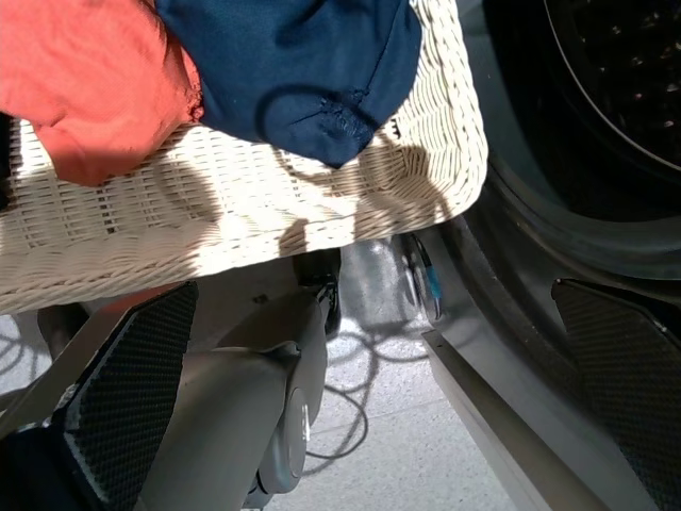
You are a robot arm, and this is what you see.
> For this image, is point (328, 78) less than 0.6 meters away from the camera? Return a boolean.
true
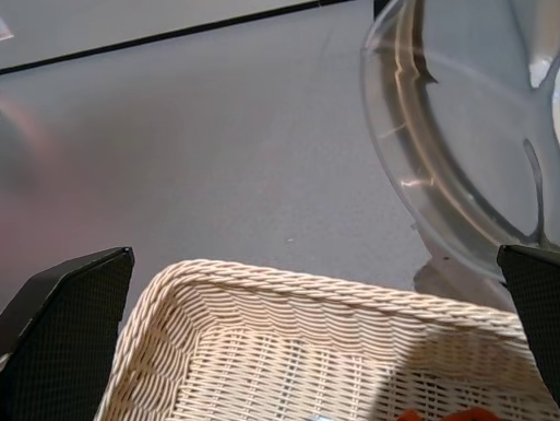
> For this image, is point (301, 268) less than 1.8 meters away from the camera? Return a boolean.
true
